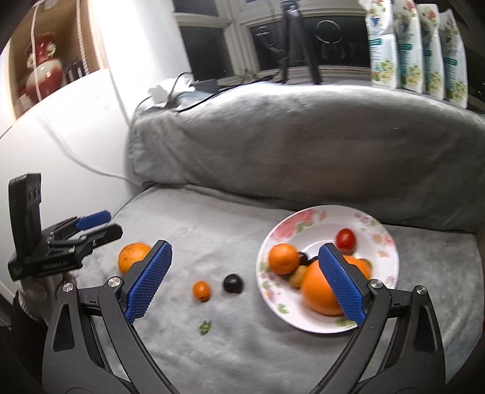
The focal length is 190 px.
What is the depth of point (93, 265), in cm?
28.9
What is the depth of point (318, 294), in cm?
14.6
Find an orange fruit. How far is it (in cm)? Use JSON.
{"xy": [283, 257], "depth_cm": 19.3}
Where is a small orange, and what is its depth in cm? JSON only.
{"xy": [201, 290], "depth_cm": 21.2}
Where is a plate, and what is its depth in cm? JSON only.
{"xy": [310, 227], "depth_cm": 25.3}
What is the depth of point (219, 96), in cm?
27.8
